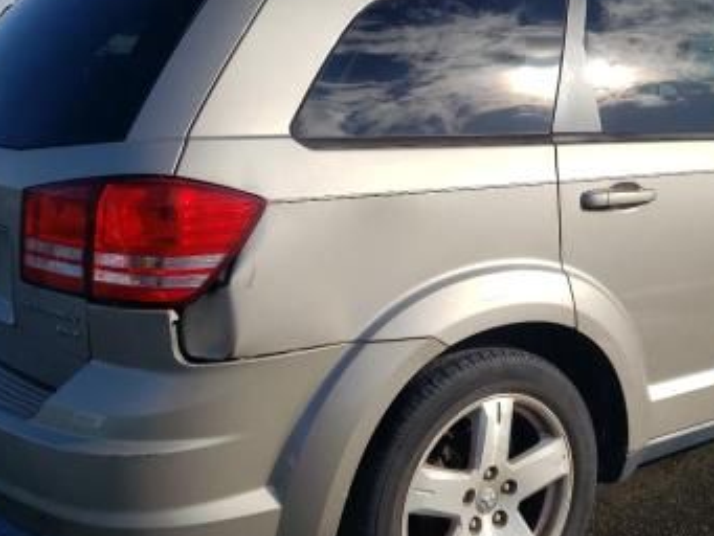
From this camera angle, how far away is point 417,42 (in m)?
2.57

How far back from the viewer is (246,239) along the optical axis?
223 cm

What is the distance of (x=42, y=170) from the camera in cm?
241

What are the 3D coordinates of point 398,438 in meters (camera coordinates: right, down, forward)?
(0.10, 0.40, 2.42)

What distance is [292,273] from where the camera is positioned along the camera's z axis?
2.26m

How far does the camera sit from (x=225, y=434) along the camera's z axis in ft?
7.38

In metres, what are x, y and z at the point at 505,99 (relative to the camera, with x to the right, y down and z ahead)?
(0.38, -0.43, 2.65)

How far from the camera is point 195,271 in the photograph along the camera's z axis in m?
2.21

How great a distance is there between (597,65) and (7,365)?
66.9 inches

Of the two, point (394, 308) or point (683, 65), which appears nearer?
point (394, 308)

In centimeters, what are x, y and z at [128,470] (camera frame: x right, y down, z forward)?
(-47, 42, 223)

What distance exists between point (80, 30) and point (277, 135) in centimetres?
70

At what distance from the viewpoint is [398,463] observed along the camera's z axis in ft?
7.97

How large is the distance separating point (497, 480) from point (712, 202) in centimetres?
104

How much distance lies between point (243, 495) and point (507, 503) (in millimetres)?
739

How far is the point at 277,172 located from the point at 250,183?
2.6 inches

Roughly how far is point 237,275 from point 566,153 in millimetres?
965

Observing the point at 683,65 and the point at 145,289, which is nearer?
the point at 145,289

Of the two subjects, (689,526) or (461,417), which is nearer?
(461,417)

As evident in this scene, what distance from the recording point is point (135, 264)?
87.6 inches

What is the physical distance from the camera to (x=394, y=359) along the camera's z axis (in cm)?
237
